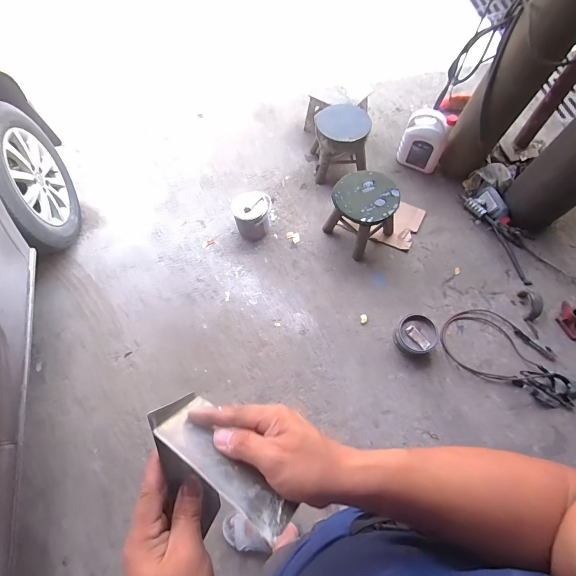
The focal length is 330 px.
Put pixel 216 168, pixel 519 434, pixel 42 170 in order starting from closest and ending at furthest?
pixel 519 434, pixel 42 170, pixel 216 168

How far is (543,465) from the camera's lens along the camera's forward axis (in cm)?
29.7

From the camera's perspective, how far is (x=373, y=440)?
1.22m

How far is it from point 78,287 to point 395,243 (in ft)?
5.02

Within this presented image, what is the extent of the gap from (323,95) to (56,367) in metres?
1.83

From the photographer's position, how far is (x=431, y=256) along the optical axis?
62.22 inches

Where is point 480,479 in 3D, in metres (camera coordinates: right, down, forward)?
(0.163, 0.162, 0.282)

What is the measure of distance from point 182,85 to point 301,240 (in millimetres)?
1536

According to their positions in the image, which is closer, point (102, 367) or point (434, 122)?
point (102, 367)

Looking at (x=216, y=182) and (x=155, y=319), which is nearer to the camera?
(x=155, y=319)

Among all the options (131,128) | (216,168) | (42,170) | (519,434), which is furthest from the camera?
(131,128)

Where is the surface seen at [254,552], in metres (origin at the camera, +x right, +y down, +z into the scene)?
(-0.110, 0.878, 1.103)

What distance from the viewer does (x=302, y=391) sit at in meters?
1.29

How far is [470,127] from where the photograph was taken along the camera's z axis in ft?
4.95

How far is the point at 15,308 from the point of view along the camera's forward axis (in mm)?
1134

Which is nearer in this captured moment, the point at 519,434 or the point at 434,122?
the point at 519,434

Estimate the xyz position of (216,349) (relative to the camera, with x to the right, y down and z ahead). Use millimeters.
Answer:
(-310, 266, 1431)

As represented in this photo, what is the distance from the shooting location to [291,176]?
1804mm

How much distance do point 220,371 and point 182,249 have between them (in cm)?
65.9

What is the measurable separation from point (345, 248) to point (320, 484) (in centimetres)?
139.4

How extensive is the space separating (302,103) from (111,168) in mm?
1199

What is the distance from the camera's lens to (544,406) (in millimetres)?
1298

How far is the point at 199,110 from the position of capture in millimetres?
2292
